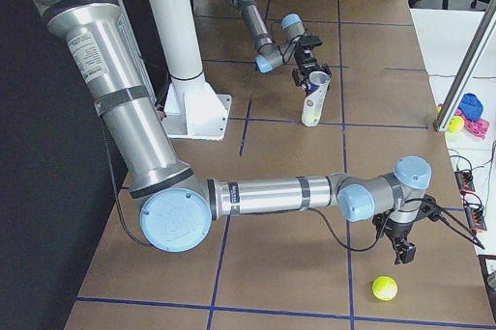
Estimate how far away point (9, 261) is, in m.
0.88
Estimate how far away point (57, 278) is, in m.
1.09
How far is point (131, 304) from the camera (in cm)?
103.1
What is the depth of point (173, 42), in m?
1.15
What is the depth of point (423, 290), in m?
1.06
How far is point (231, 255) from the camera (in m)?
1.12
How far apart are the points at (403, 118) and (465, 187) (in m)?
0.38
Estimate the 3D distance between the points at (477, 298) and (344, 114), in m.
0.86
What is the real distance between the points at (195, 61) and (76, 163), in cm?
51.8
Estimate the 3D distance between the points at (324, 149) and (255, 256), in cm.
53.1
